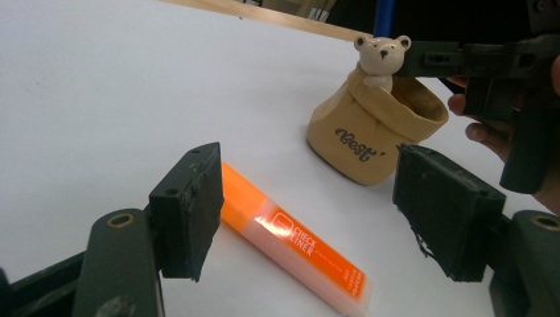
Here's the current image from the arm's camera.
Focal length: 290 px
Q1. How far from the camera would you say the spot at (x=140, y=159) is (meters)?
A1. Estimated at 0.172m.

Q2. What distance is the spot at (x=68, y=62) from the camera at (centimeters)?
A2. Approximately 19.8cm.

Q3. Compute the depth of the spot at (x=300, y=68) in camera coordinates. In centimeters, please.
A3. Close to 34.2cm.

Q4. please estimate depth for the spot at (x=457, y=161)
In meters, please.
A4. It's about 0.353m away.

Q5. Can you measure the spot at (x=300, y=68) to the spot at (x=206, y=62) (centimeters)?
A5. It's about 12.0cm.

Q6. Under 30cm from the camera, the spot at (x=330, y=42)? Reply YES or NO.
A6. NO.

